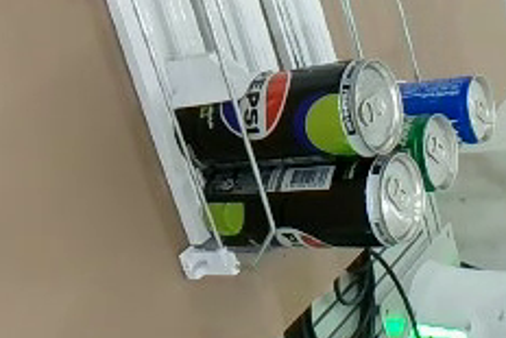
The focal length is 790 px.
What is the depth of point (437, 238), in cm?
111.8
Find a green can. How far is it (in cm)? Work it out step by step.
Pixel: (428, 138)
Opposite edges: (415, 118), (453, 179)
Size in pixels = sqrt((453 - 415)^2 + (179 - 118)^2) = 72 px
Real size ≈ 4.9 cm
Depth = focal length * real size / size in pixels = 790 * 4.9 / 72 = 53.8 cm
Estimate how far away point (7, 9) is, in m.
0.406
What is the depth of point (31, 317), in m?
0.403
